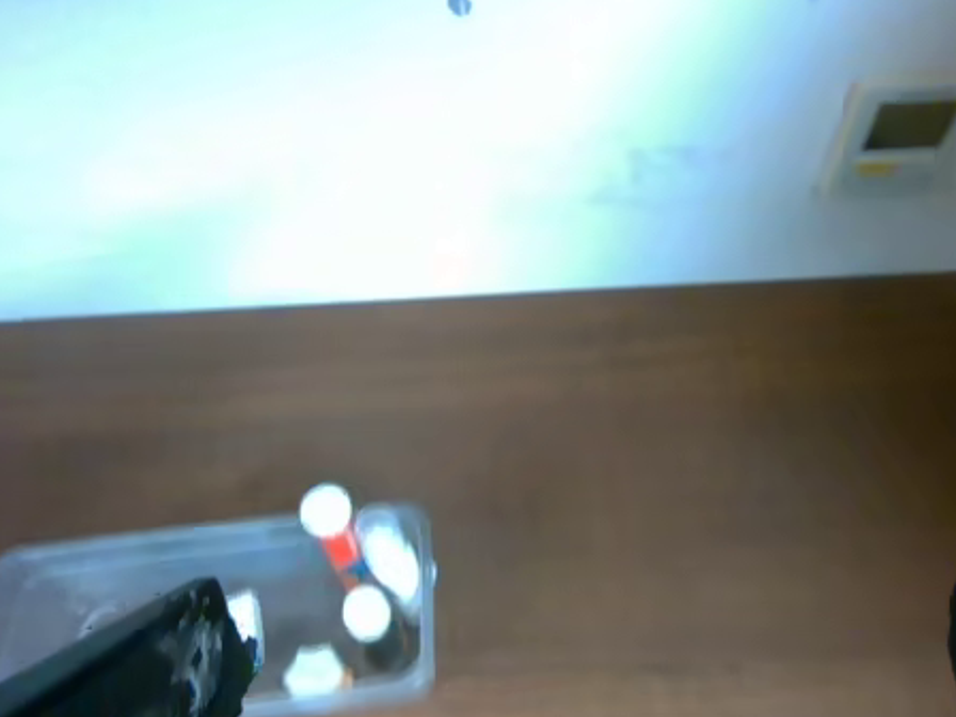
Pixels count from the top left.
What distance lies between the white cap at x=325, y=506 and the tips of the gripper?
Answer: 43.4 cm
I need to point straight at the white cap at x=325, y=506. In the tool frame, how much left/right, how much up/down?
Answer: left: 17.1 cm, down: 22.5 cm
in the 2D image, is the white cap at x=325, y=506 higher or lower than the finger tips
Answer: higher
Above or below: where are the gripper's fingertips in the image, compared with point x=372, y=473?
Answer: below
